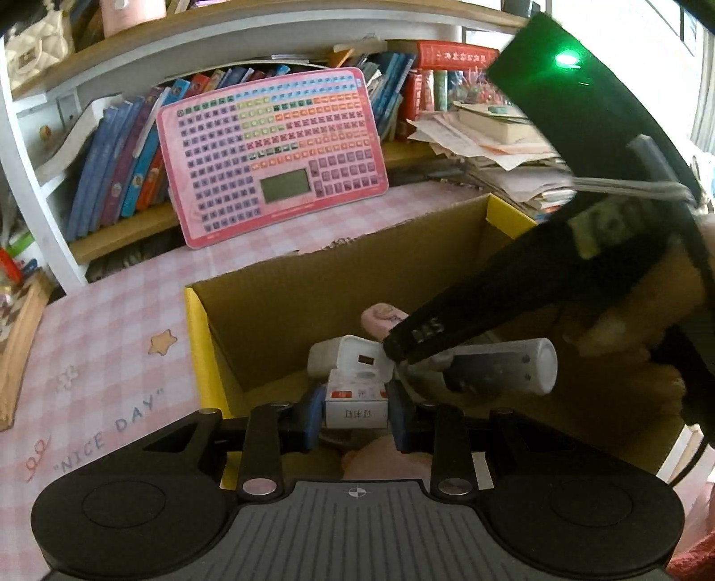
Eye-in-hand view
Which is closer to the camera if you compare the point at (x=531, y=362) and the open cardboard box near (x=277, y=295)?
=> The point at (x=531, y=362)
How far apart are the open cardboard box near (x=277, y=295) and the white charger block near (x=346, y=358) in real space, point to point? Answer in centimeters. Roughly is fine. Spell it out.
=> Six centimetres
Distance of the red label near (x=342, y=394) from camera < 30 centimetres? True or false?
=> True
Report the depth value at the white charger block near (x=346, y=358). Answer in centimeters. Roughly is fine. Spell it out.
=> Twenty-one centimetres
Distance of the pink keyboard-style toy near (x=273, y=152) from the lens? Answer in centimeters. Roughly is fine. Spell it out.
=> Forty-two centimetres
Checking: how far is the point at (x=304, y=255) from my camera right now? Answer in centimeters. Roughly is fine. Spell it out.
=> Twenty centimetres
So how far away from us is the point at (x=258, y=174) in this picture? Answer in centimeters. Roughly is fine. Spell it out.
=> Forty-two centimetres
